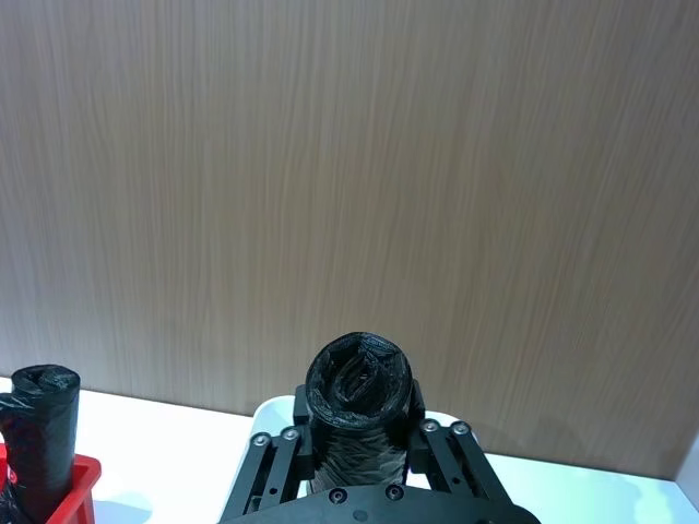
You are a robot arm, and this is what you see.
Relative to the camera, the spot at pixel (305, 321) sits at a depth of 48.0 cm.
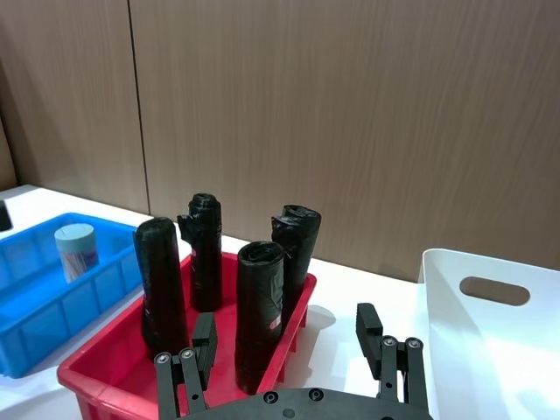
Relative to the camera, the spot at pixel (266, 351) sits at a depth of 33.6 cm.
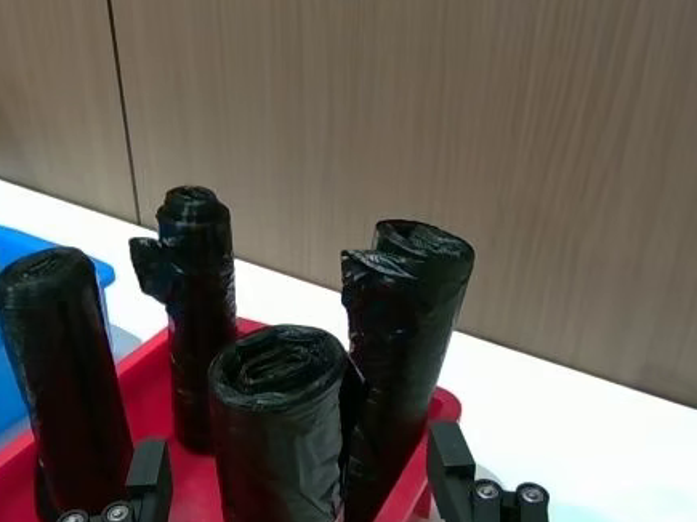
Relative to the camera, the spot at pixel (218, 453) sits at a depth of 20.9 cm.
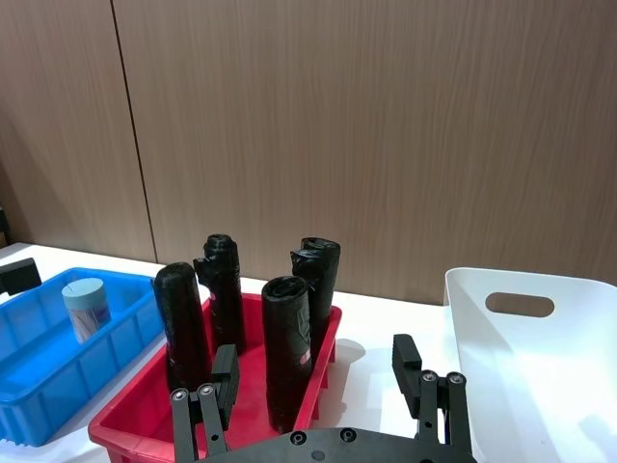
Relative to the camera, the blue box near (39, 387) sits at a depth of 35.8 cm.
